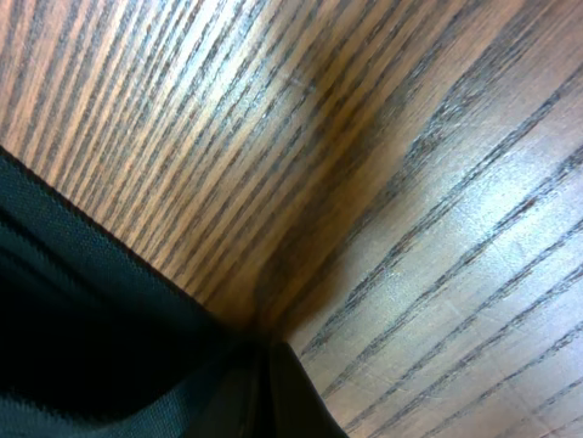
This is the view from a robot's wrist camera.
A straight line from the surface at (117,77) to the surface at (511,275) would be 8.9 centimetres long.
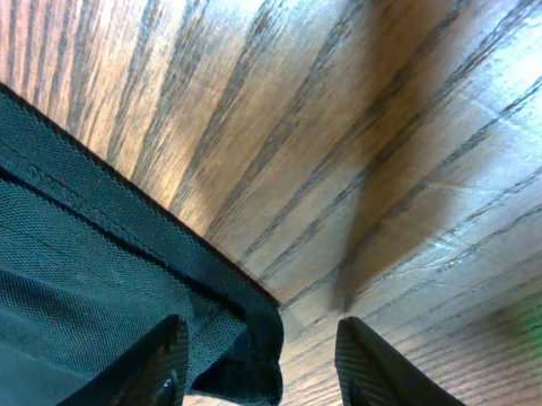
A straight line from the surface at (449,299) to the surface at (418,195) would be 3.4 centimetres long.
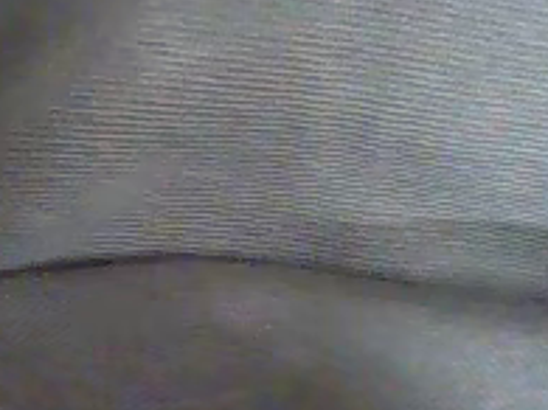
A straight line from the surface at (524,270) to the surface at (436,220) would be 1.5 centimetres long.
